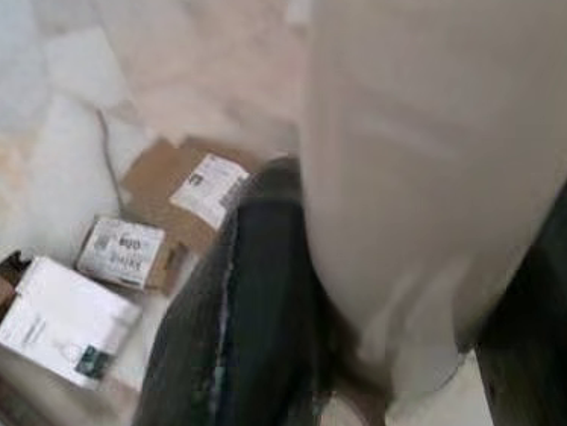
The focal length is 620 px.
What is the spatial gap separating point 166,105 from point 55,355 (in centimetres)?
41.0

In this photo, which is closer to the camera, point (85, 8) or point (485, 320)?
point (485, 320)

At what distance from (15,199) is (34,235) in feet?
0.231

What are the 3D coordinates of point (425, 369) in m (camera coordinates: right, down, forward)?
(0.017, 0.018, 0.074)

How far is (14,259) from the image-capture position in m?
0.826

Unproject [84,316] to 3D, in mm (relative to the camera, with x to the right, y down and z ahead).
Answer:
(-241, 124, 759)

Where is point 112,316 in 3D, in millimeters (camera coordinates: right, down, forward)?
(-207, 125, 762)

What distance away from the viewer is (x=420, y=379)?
76 mm

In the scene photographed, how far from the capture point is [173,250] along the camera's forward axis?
824 mm

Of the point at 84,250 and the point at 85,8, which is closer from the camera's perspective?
the point at 84,250

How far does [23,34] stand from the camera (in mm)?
1052

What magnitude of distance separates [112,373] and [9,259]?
0.681 feet

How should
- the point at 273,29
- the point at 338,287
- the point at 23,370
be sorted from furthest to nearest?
the point at 273,29, the point at 23,370, the point at 338,287

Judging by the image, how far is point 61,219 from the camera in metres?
0.885

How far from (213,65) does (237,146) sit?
0.166 meters

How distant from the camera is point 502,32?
0.069 m

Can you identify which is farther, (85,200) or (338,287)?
(85,200)

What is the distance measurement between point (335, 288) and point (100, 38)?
3.507 feet

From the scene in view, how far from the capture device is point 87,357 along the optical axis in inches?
29.85

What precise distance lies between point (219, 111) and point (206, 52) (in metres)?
0.126

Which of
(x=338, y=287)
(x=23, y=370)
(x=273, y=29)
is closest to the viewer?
(x=338, y=287)

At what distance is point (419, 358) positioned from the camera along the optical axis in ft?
0.235

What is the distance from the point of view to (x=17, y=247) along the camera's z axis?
0.867m
